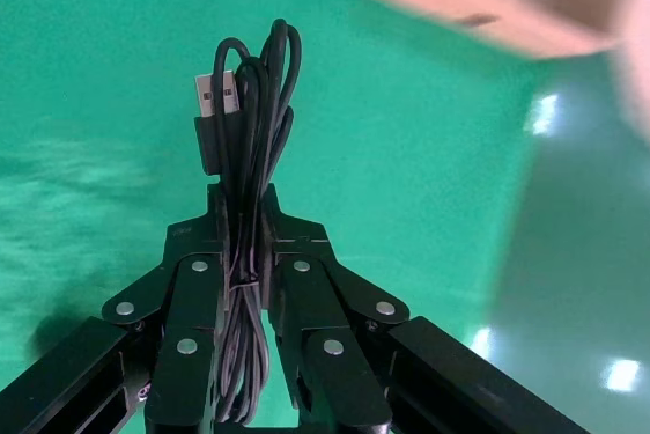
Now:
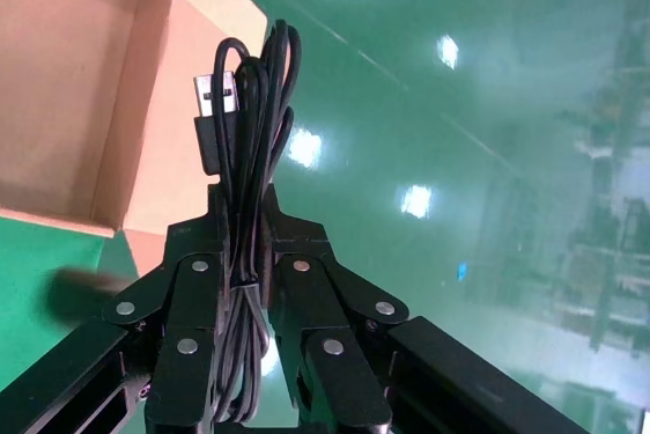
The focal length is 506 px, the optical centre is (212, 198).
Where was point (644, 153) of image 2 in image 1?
out of view
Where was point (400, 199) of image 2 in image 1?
out of view
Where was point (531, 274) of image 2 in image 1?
out of view
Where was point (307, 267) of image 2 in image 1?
on the gripper
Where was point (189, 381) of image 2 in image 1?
on the gripper
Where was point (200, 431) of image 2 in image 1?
on the gripper
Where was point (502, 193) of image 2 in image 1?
out of view
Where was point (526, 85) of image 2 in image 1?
out of view
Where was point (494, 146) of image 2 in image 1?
out of view
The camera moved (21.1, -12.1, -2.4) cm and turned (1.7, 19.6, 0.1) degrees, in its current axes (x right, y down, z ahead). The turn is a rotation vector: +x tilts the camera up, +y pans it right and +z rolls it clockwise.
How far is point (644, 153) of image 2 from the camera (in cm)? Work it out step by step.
Match in image 1: out of view, so can't triangulate
Depth by eye ~ 154.8 cm
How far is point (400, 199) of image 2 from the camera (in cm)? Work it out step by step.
Match in image 1: out of view, so can't triangulate
Depth by eye ~ 77.5 cm
